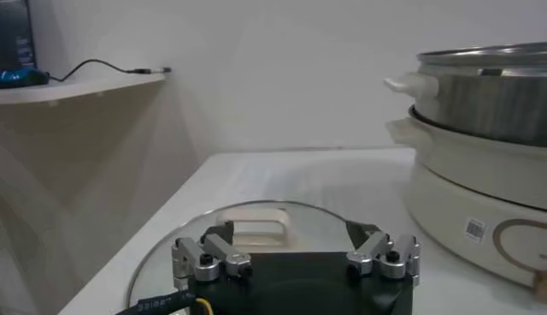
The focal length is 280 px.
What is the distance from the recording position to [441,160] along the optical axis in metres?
0.302

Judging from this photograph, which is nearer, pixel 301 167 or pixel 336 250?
pixel 336 250

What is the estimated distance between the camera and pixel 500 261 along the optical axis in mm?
264

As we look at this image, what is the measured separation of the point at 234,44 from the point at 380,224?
1.620ft

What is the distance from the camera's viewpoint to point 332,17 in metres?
0.592

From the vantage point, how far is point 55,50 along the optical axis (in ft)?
2.304

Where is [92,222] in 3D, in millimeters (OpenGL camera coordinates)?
(-578, -195, -877)

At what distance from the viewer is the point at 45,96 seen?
15.26 inches

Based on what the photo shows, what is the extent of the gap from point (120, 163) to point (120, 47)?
0.311 meters

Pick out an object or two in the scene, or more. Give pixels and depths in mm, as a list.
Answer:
- steamer (482, 86): 244 mm

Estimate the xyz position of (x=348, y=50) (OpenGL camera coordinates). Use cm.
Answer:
(15.7, 23.8, -61.1)

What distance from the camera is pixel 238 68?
65.6 centimetres

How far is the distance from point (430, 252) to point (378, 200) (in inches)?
5.34

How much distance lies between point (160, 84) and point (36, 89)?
0.318 m

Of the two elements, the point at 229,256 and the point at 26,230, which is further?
the point at 26,230

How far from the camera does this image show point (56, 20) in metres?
0.677

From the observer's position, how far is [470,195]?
0.278 metres

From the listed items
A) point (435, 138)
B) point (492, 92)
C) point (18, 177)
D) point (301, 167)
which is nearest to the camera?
point (492, 92)
